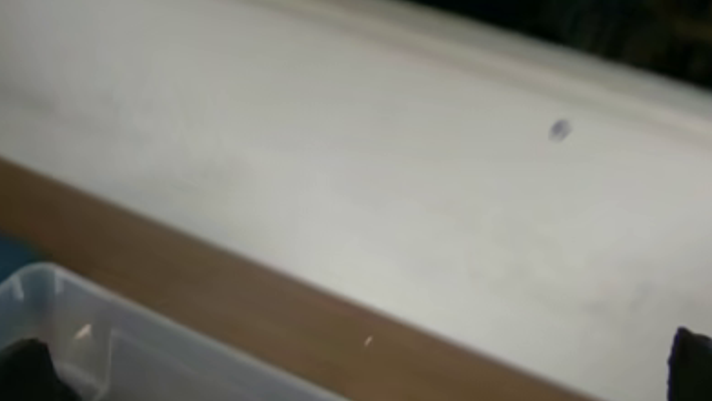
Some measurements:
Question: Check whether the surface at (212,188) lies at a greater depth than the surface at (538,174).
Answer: yes

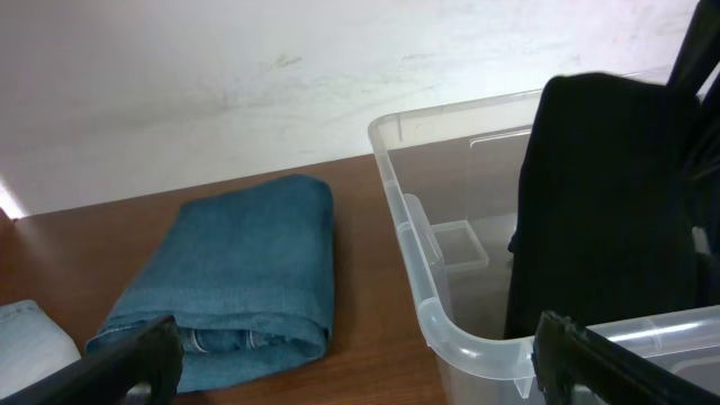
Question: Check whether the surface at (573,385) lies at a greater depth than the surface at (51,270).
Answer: no

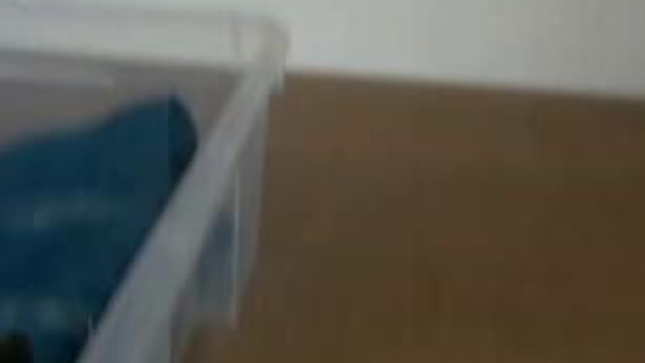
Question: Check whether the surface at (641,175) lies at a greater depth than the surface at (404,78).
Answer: no

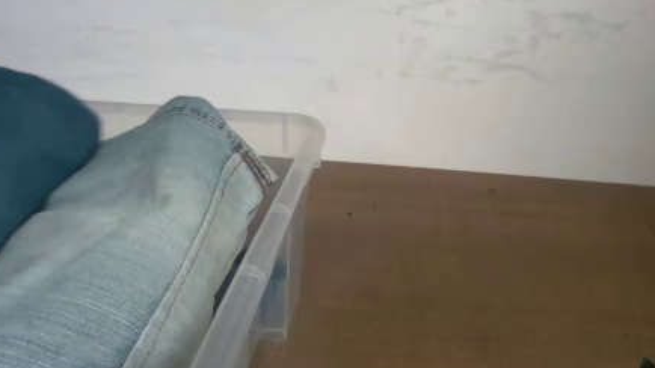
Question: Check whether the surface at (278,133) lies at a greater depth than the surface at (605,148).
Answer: no

